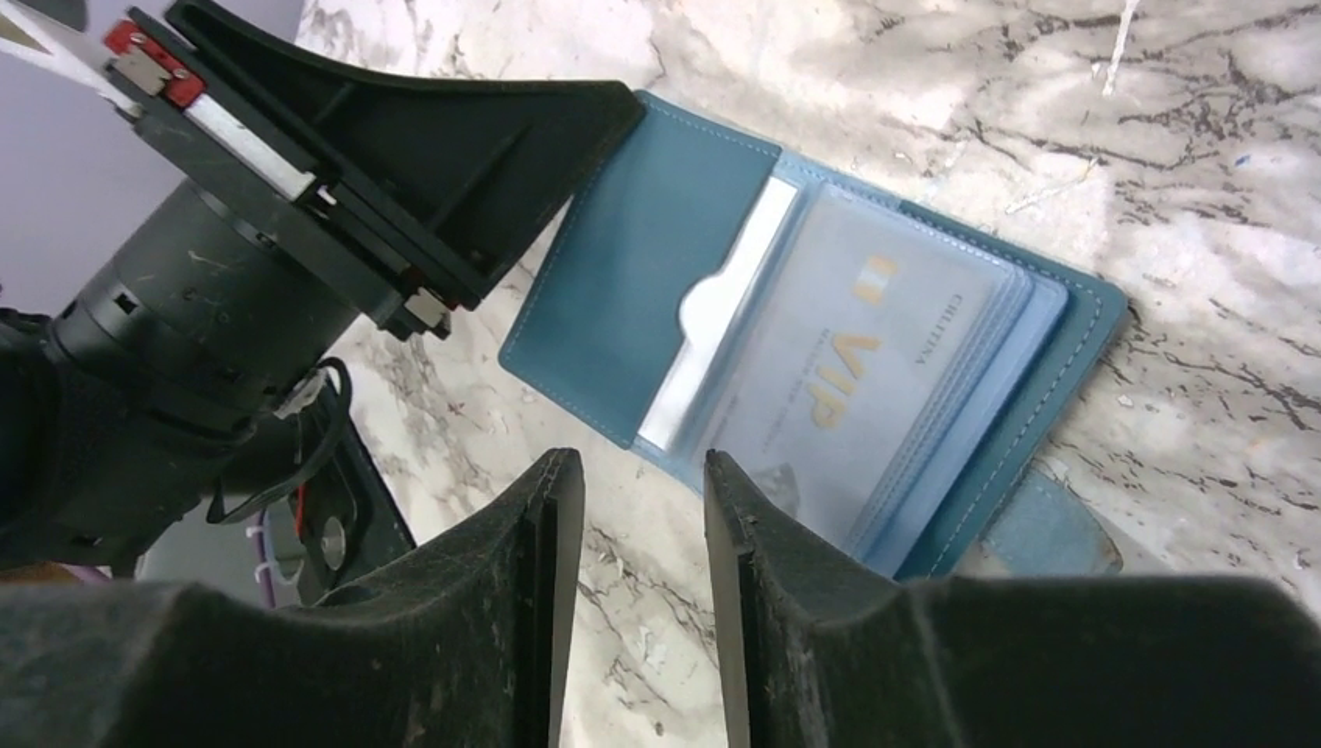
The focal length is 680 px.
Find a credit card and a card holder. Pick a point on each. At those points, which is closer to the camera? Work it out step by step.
Credit card: at (887, 289), depth ≈ 17.1 cm
Card holder: at (676, 257), depth ≈ 21.3 cm
Depths: 17.1 < 21.3
Closer: credit card
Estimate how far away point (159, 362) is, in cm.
17.7
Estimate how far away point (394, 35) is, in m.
0.39
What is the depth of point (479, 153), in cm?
19.7
